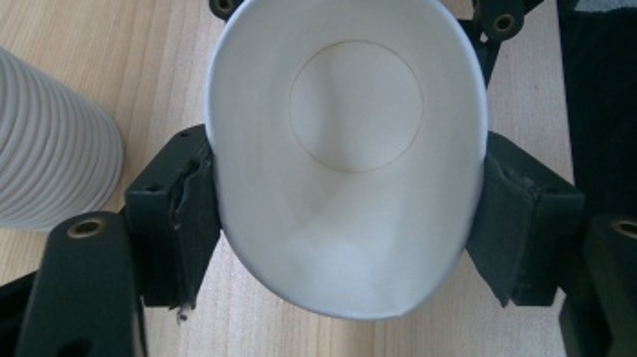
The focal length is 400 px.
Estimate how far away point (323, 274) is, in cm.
9.7
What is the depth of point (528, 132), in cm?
18.8
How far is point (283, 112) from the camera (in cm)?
10.6
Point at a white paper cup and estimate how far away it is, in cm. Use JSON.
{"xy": [346, 117], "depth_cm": 10.8}
